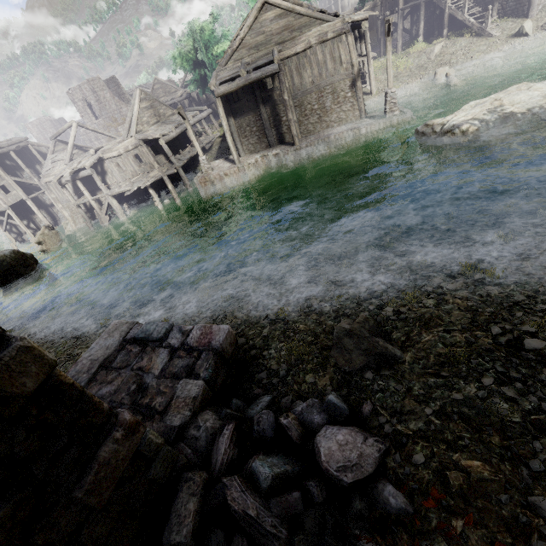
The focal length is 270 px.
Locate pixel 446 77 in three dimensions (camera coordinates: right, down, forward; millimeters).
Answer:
(12868, -14512, 20234)

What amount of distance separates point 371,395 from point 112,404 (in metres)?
4.44

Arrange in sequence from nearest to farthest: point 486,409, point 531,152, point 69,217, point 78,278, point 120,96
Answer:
point 486,409
point 531,152
point 78,278
point 69,217
point 120,96

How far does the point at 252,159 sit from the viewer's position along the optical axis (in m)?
20.6

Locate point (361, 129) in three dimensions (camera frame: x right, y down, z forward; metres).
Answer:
(5.98, -9.73, 18.48)

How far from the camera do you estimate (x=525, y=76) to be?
16922 millimetres

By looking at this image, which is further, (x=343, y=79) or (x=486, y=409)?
(x=343, y=79)

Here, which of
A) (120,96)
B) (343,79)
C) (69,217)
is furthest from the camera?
(120,96)

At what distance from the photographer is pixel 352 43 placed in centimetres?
1800

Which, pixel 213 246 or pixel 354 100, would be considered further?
pixel 354 100

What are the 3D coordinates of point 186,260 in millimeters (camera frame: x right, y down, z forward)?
(-4485, -641, 14141)

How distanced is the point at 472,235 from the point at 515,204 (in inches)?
84.6

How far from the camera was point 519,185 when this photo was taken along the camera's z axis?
31.1 feet

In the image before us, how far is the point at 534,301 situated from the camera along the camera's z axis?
5.09 metres

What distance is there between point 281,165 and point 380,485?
20.1 m

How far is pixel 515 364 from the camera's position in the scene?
409 cm

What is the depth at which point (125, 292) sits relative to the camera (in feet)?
44.2

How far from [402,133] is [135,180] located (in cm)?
2275

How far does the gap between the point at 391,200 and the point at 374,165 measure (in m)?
4.86

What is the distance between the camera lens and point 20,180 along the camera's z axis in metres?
31.5

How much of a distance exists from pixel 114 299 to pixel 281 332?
32.7 feet

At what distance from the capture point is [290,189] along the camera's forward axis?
56.3 ft

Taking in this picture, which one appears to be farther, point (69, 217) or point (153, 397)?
point (69, 217)
